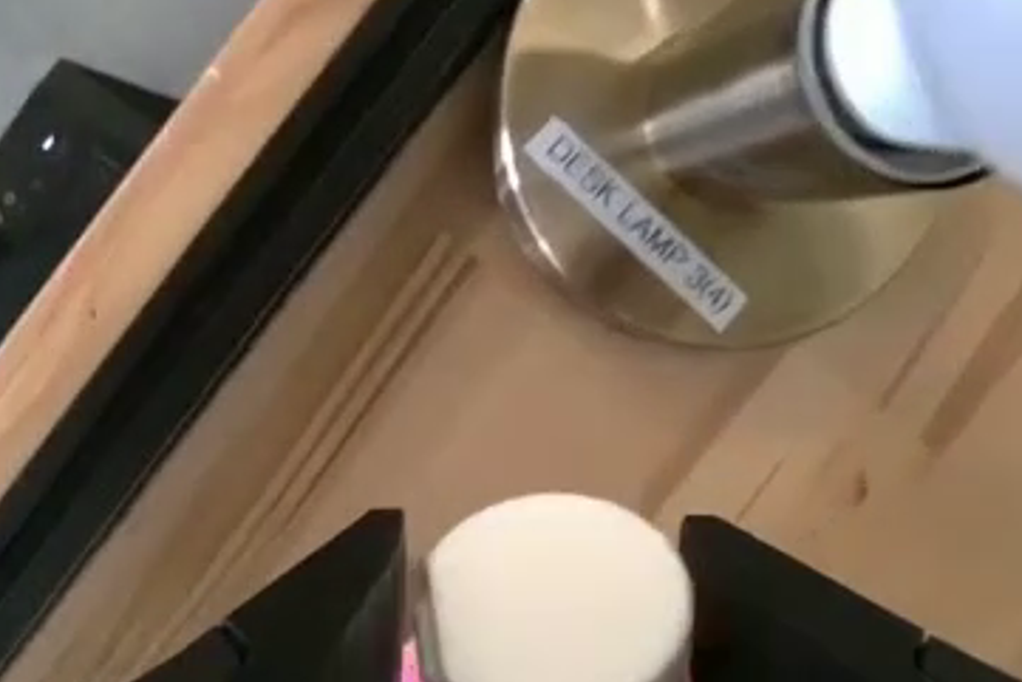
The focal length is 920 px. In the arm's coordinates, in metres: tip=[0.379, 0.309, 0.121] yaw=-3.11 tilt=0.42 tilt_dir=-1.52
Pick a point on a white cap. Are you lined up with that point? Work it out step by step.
White cap: at (556, 618)
Where the gripper would land: (549, 571)
Gap right in the image ≈ -0.001 m
Gap up in the image ≈ -0.003 m
Image right, in the arm's axes = (cos(yaw), sin(yaw)) = (cos(-3.11), sin(-3.11)) = (-1.000, -0.032)
Image up, in the arm's axes = (-sin(yaw), cos(yaw)) = (0.032, -1.000)
Move = gap right × image right + gap up × image up = -0.001 × (-1.000, -0.032) + (-0.003) × (0.032, -1.000) = (0.001, 0.003) m
Target = tip + move = (0.379, 0.309) + (0.001, 0.003) = (0.380, 0.312) m
Length of the move = √(0.001² + 0.003²) = 0.003 m
Lined up (within 0.02 m)? 0.003 < 0.02, so yes
